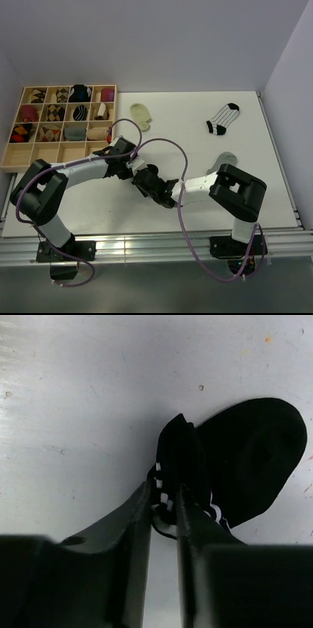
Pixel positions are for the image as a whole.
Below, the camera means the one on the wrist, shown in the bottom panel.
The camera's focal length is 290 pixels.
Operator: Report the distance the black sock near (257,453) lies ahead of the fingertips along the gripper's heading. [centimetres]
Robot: 2.9 cm
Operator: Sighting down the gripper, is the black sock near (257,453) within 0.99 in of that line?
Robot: No
